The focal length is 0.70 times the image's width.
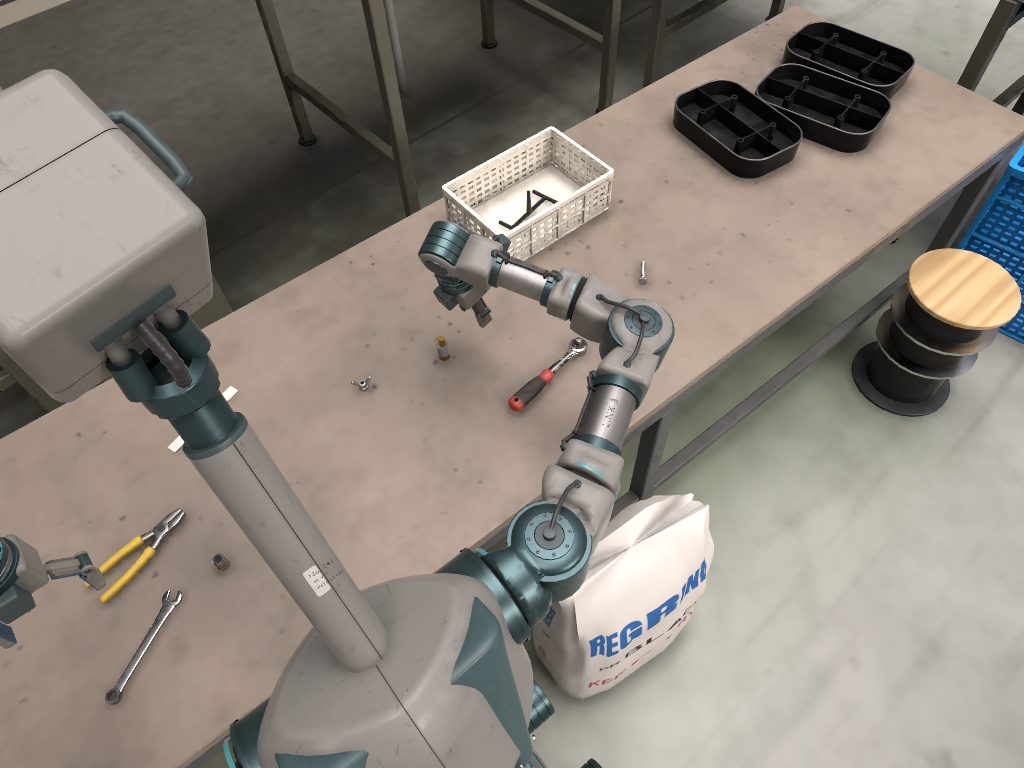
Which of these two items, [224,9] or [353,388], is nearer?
[353,388]

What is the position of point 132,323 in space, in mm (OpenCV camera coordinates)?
(-247, -39, 472)

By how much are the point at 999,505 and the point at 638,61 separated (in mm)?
2105

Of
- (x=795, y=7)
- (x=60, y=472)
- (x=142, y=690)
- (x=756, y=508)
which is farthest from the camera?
(x=795, y=7)

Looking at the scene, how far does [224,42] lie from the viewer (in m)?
3.15

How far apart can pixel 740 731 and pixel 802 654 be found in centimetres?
22.9

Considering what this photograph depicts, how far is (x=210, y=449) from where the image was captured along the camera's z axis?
55.3cm

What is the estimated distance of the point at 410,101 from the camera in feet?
9.40

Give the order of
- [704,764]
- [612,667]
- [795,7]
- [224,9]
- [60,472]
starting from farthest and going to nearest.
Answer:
1. [224,9]
2. [795,7]
3. [704,764]
4. [612,667]
5. [60,472]

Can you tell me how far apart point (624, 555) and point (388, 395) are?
50.9cm

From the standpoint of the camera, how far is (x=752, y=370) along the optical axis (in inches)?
81.81

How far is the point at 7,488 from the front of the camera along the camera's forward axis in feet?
4.08

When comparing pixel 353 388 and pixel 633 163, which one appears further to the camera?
pixel 633 163

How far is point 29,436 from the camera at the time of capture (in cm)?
130.2

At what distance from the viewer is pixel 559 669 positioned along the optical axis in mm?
1457

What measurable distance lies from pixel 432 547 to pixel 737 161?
3.499ft

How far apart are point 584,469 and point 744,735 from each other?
3.288 ft

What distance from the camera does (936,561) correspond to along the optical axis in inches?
68.67

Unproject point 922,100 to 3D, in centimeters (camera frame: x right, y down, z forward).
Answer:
(99.3, -68.6, 175.6)

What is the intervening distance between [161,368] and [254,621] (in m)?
0.69

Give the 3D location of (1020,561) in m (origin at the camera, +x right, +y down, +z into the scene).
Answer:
(1.217, 0.425, 1.737)

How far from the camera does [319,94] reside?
242.9 centimetres

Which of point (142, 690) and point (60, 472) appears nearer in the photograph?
point (142, 690)
